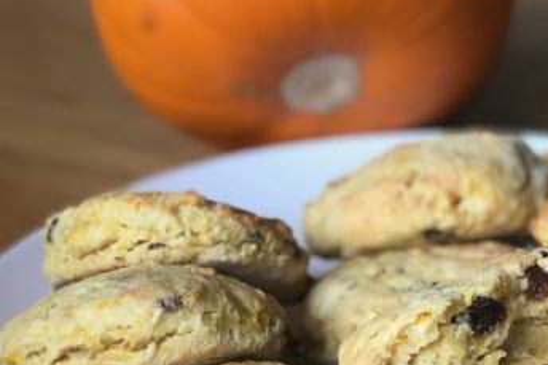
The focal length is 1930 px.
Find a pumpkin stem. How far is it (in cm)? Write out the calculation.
Location: (320, 83)
Endpoints: (282, 96), (357, 70)
Span in the image = sqrt((357 - 282)^2 + (96 - 70)^2) = 79 px
Physical span ≈ 2.3 cm
Distance = focal length * physical span / span in the image = 1930 * 2.3 / 79 = 56.2 cm
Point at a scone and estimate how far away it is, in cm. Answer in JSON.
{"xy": [494, 337], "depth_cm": 37.5}
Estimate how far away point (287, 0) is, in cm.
53.4
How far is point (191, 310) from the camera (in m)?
0.387
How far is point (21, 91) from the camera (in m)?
0.637
